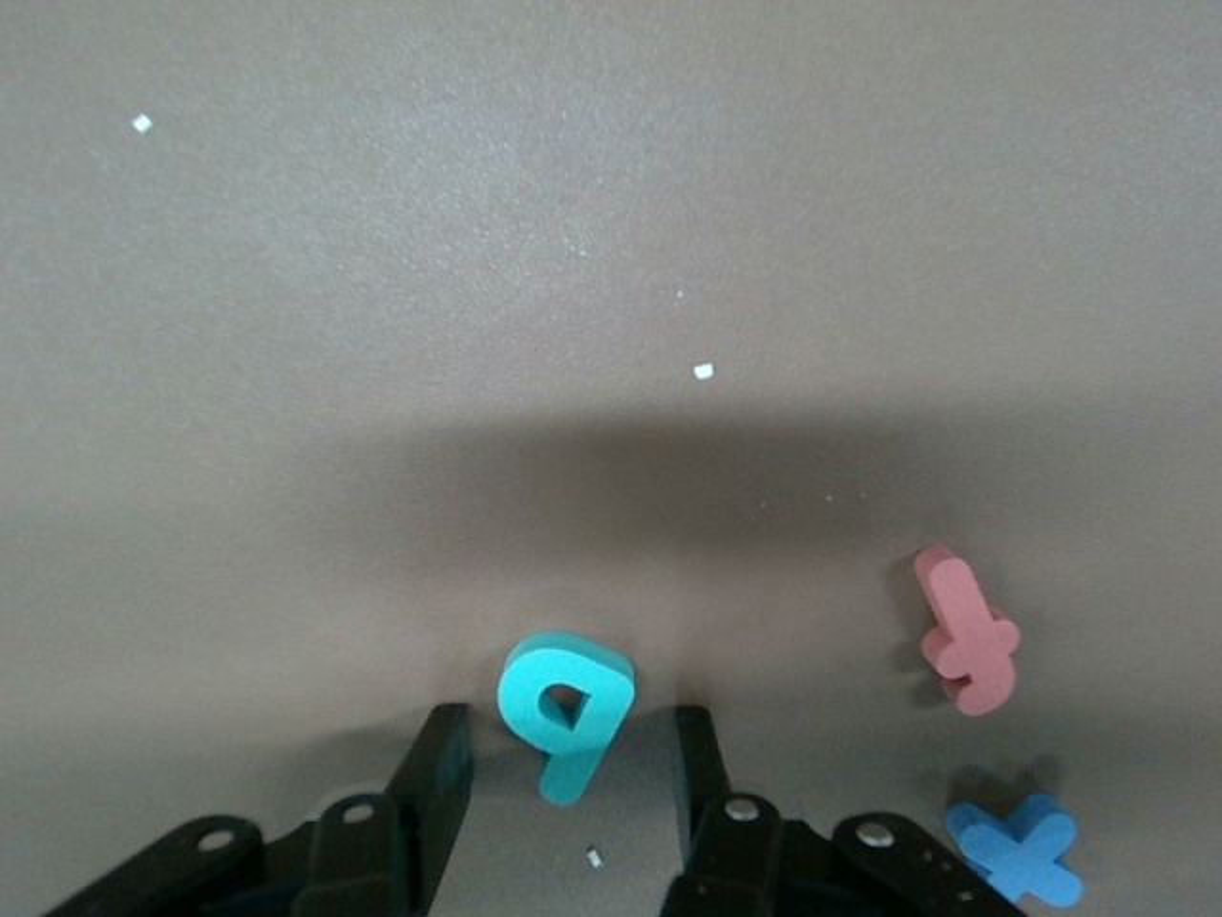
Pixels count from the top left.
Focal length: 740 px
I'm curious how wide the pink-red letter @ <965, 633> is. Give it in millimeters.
Roughly 16 millimeters.

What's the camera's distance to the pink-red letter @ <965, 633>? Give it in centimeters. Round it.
It's 14 centimeters away.

